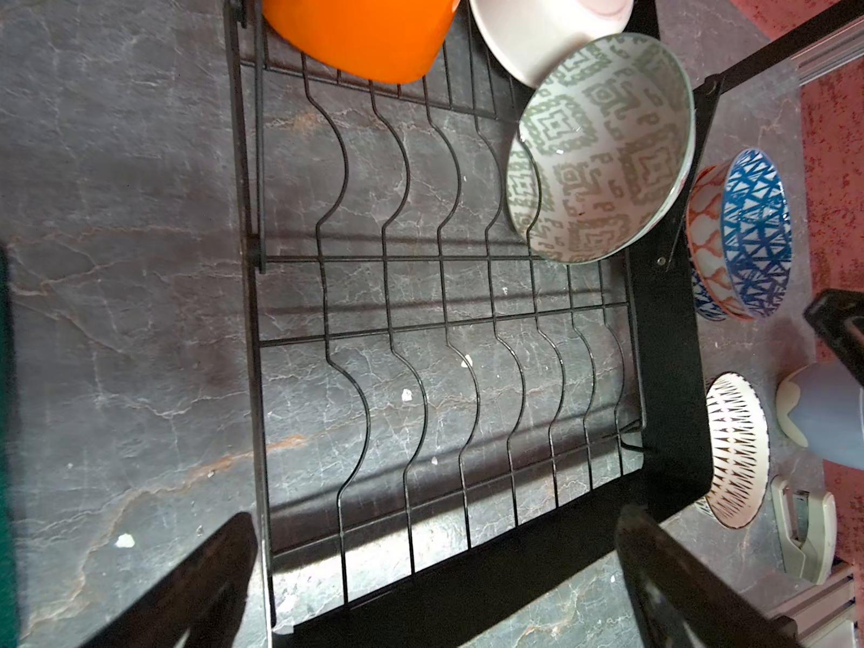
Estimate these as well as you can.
Tell me how far into the scene the pale blue-grey cup sits, measured from the camera. A rough figure will do.
~39 centimetres.
Tell me how far into the scene the grey-green patterned bowl located at x=608, y=127 sits, measured from the camera. A rough figure will do.
~24 centimetres.
Tell me how far into the scene the blue bowl located at x=755, y=210 sits, measured from the camera. A rough figure will do.
~30 centimetres.
Tell me how far into the scene the rack sits, measured from the camera. A rough figure will do.
~23 centimetres.
How wide is the grey-green patterned bowl located at x=608, y=127 where the fingers would close on it? A rough figure will do.
~11 centimetres.
